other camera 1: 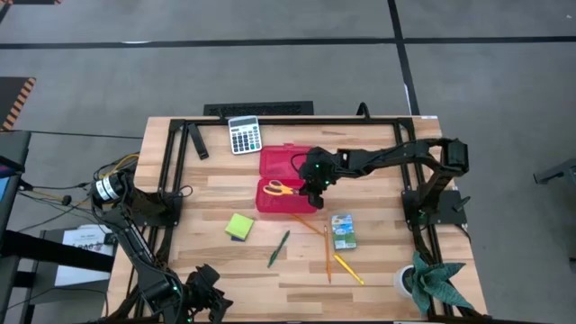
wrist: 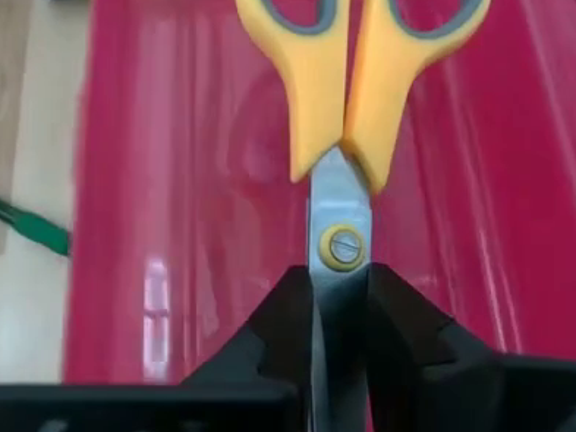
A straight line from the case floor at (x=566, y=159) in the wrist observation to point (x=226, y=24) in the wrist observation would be 166 millimetres long.
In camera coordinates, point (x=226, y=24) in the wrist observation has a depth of 237 millimetres.
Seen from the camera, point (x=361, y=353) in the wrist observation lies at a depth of 92 millimetres.
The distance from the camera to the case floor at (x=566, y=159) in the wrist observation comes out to 176 millimetres.
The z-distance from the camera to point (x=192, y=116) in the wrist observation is 224 millimetres.
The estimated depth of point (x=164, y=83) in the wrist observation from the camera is 232 millimetres.
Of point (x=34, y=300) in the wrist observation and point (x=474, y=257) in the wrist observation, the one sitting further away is point (x=34, y=300) in the wrist observation.
